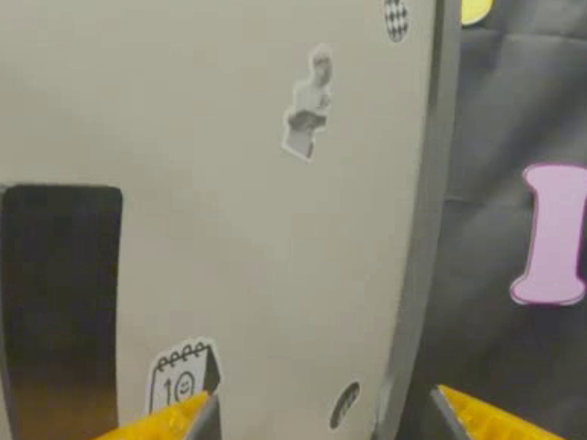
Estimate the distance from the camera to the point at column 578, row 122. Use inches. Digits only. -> 31.7
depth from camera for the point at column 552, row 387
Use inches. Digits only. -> 33.4
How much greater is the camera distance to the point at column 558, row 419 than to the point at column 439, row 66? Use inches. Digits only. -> 19.3
